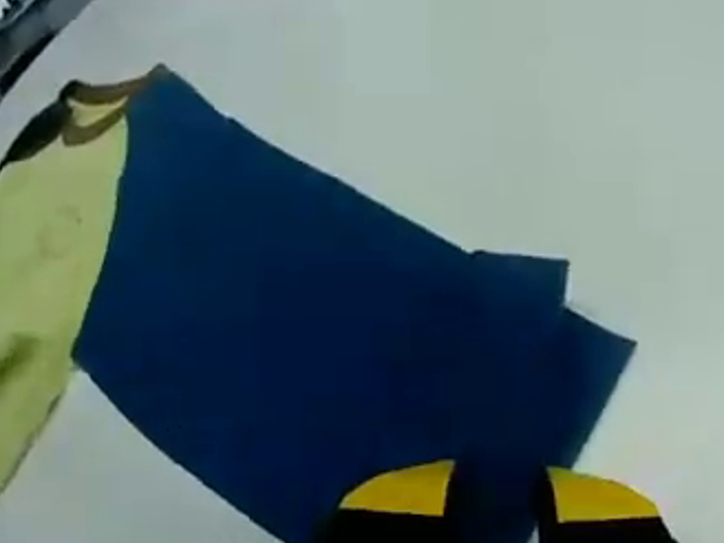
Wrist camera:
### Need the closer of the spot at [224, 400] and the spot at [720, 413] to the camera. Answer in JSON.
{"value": "spot at [720, 413]"}

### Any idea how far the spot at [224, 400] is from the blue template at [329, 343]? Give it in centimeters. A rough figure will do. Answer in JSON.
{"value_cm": 5}

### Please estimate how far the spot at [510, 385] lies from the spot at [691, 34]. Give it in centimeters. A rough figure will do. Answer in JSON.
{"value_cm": 21}

